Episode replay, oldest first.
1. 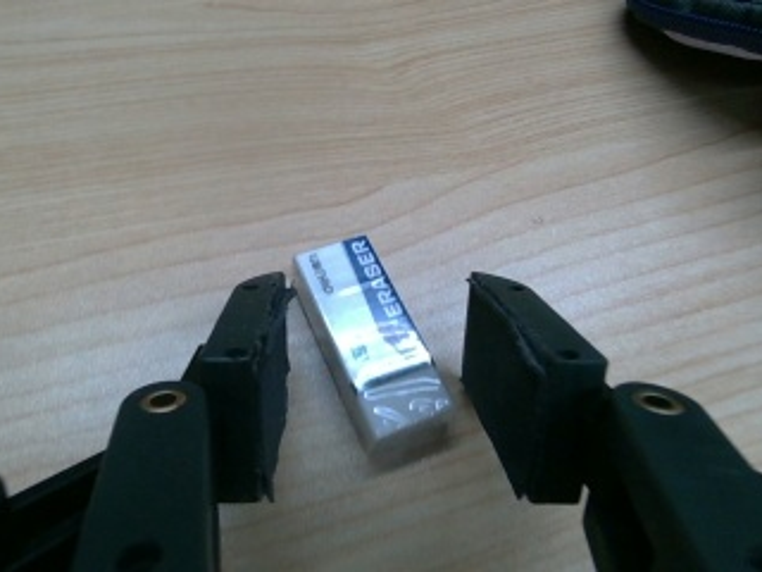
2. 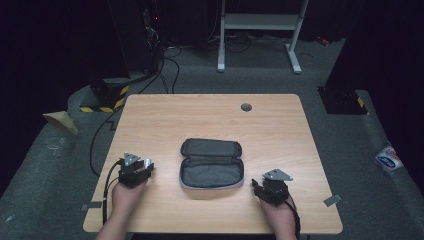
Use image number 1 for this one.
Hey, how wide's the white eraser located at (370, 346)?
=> Edge to edge, the white eraser located at (370, 346) spans 1.9 centimeters.
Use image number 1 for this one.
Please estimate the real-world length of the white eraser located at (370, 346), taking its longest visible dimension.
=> A ruler laid along the white eraser located at (370, 346) would read about 4.6 centimeters.
